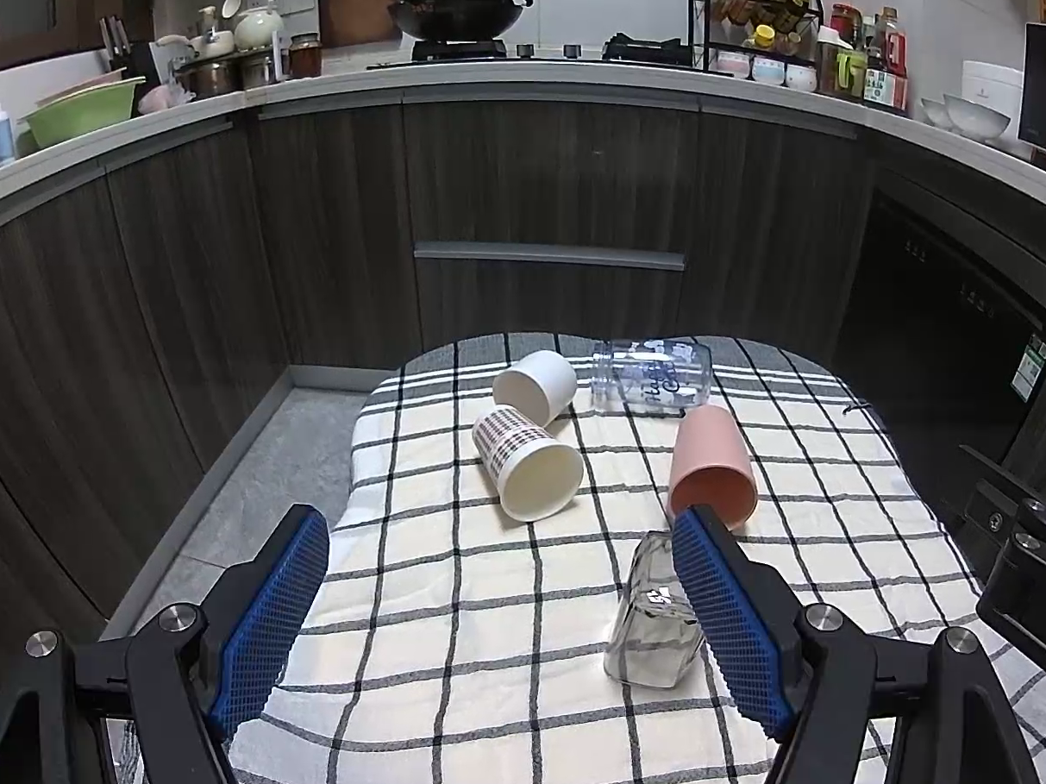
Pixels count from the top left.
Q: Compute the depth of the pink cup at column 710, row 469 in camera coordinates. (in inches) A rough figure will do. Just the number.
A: 16
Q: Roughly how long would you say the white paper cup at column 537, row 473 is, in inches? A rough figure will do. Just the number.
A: 4
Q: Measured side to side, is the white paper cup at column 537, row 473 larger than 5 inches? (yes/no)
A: no
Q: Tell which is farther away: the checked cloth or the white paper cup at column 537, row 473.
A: white paper cup
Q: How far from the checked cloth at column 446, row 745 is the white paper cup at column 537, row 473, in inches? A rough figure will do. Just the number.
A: 8
